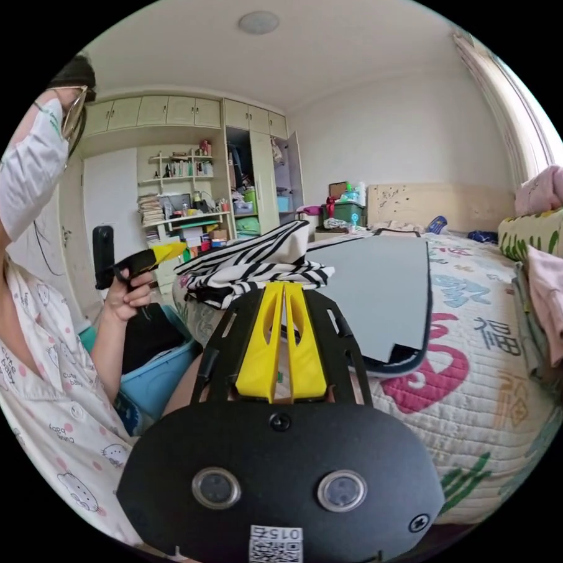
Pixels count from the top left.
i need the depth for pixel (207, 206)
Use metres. 3.41 metres.
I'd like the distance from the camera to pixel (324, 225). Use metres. 3.17 metres.
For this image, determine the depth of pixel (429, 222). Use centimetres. 226 centimetres.
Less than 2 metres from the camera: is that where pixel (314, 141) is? No.
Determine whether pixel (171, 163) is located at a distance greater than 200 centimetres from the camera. Yes.
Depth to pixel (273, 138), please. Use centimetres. 366 centimetres.
